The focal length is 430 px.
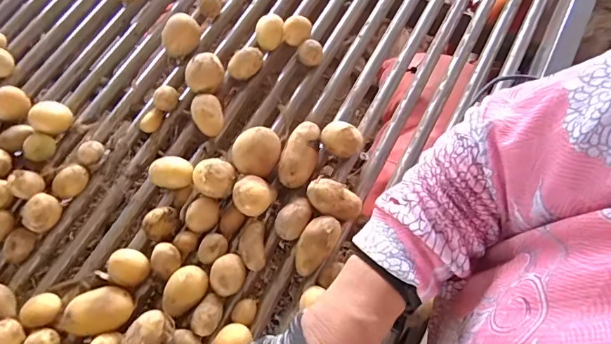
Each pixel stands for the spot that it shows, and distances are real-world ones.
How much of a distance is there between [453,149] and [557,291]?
0.377 ft

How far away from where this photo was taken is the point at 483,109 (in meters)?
0.302

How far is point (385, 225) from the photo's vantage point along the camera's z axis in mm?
311

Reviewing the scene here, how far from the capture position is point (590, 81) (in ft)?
0.753

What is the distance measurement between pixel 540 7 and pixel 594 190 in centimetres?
46.9

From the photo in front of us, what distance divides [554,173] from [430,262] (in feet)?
0.325

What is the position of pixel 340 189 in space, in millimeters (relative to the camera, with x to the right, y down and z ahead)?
(36, 19, 453)

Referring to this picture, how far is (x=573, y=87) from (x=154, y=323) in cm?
39.1

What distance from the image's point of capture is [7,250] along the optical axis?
1.464ft

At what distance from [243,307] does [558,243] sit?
296 millimetres

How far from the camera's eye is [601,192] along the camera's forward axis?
0.212 metres

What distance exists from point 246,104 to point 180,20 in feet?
0.442

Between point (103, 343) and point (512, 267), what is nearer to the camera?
point (512, 267)

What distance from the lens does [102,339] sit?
0.407 meters

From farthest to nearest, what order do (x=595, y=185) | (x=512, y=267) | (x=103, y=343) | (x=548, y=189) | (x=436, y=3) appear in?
1. (x=436, y=3)
2. (x=103, y=343)
3. (x=512, y=267)
4. (x=548, y=189)
5. (x=595, y=185)

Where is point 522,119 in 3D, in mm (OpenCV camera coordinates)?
(136, -33, 269)

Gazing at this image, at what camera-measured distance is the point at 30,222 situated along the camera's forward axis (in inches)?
17.90

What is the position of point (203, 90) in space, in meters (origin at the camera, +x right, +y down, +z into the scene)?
(-0.124, -0.100, 0.511)

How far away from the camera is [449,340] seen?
0.307 meters

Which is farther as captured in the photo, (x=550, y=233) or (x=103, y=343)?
(x=103, y=343)

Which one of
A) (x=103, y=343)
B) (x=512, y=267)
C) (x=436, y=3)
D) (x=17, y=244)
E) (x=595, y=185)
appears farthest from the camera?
(x=436, y=3)

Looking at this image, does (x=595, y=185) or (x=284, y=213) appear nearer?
(x=595, y=185)

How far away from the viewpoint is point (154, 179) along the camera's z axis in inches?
18.69
